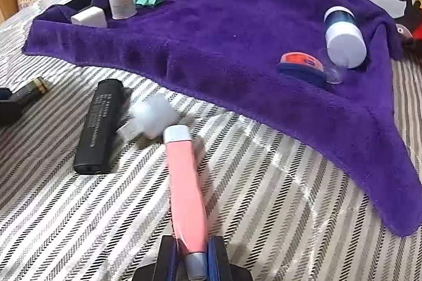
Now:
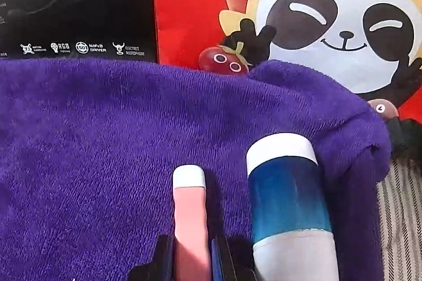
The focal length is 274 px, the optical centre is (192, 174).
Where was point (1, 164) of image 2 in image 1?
[186, 5]
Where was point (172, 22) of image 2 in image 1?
out of view
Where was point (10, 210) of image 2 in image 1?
[194, 17]
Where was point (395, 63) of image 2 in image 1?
[404, 3]
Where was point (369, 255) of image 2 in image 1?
[381, 47]
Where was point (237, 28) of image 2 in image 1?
out of view
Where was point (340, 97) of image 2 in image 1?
[369, 4]
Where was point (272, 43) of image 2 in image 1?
out of view
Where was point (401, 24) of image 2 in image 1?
out of view
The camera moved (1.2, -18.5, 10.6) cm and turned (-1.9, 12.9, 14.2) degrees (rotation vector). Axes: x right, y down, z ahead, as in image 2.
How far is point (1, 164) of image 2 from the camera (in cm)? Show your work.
Same point in image 1: (186, 5)
Lens distortion: too large to triangulate
Estimated depth ≈ 15.0 cm
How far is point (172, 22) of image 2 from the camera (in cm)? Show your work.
Same point in image 1: out of view, so can't triangulate
Estimated depth ≈ 15.2 cm
